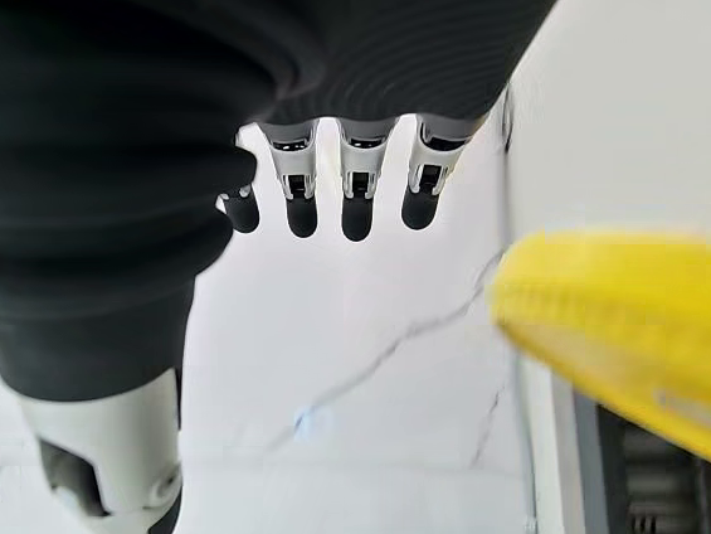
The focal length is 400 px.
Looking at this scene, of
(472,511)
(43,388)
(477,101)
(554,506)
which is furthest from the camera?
(472,511)

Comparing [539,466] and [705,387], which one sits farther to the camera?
[539,466]

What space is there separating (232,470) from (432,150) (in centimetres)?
47.1

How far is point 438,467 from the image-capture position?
0.446 meters

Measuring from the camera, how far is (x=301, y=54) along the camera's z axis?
0.064m

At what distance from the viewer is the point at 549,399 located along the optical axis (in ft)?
1.266

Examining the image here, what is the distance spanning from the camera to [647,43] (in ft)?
0.751

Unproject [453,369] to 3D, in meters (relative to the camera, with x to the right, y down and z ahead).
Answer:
(0.112, 0.119, 0.460)

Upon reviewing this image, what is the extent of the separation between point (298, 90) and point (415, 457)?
459 mm

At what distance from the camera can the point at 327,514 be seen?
451mm

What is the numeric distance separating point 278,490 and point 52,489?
46.3 centimetres

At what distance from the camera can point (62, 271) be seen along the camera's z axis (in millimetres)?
46

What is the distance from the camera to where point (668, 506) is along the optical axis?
279 mm

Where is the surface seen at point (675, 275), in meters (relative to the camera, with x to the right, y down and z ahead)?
(0.095, 0.003, 0.126)

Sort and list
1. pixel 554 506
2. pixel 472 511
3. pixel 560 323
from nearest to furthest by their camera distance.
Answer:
1. pixel 560 323
2. pixel 554 506
3. pixel 472 511

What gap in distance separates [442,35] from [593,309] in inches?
4.13

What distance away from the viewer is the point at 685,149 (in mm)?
209

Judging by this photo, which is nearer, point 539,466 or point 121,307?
point 121,307

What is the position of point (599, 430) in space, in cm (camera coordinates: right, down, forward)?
(17.3, 11.7, 29.1)

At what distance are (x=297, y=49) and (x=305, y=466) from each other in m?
0.487

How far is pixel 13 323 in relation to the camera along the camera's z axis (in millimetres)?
47
